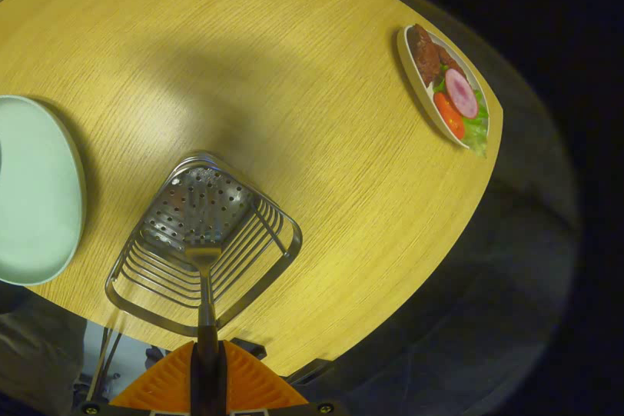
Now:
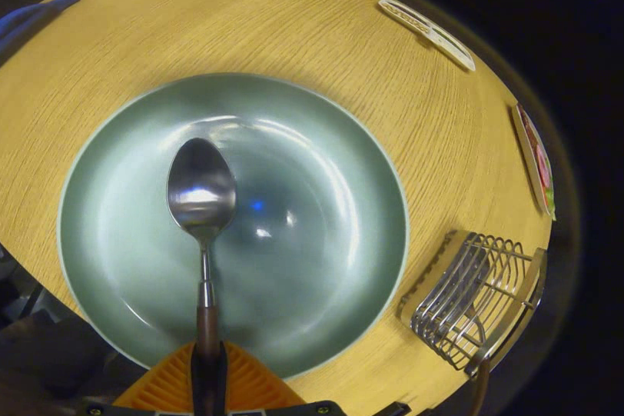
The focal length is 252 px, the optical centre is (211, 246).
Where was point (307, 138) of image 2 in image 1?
[28, 116]
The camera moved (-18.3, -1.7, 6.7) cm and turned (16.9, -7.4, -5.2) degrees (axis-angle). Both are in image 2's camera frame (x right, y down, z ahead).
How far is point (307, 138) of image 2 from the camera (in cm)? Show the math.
In image 1: (28, 116)
Lens distortion: too large to triangulate
Depth ≈ 13.0 cm
